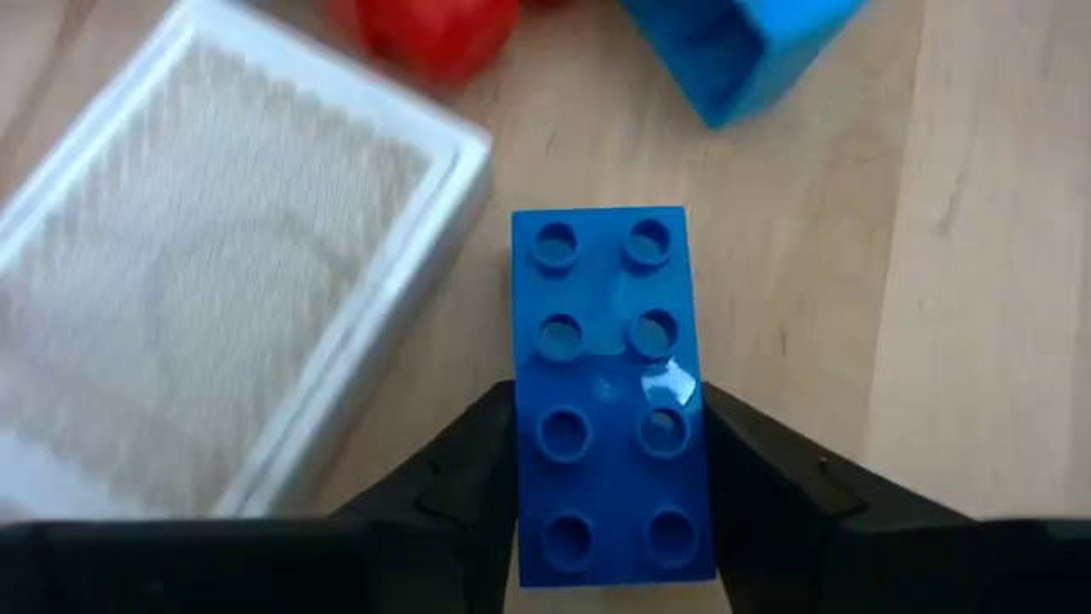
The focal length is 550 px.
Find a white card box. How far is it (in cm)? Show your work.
Pixel: (222, 254)
Endpoints: (18, 190), (360, 398)
Span in pixels = sqrt((360 - 18)^2 + (398 - 190)^2) = 400 px
Actual span ≈ 6.8 cm
Distance = focal length * actual span / span in pixels = 550 * 6.8 / 400 = 9.3 cm
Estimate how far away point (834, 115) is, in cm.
13.1
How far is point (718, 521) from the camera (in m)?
0.086
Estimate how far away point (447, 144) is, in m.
0.101
